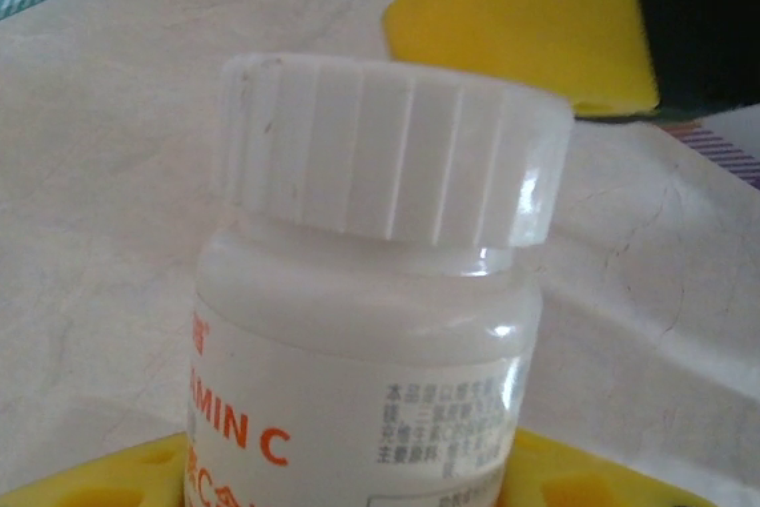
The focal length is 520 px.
1. If this photo were rotated 180 degrees, which would then sit nearer the bottom edge, the bottle at (x=368, y=309) or the white cap at (x=401, y=152)?
The white cap
2. Tearing strips off a print of this image starting at its bottom, which of the white cap at (x=401, y=152) or the bottle at (x=368, y=309) is torn away first?
The bottle
